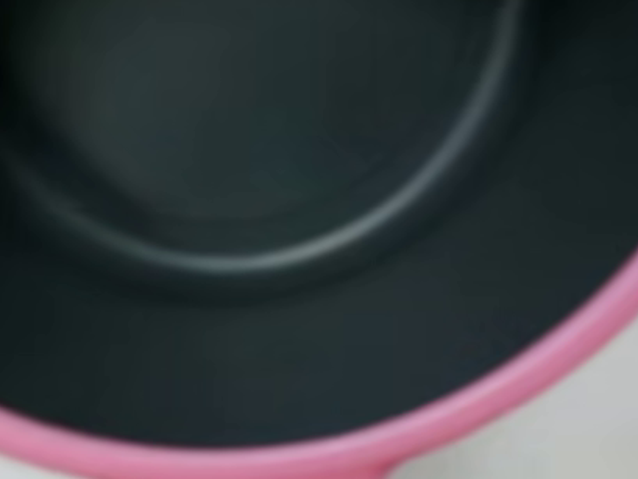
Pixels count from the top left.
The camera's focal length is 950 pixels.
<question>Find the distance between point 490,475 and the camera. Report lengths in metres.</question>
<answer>Looks like 0.248m.</answer>
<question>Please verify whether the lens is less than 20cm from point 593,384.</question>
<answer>No</answer>
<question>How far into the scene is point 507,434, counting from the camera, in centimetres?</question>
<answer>24.6cm, roughly.</answer>
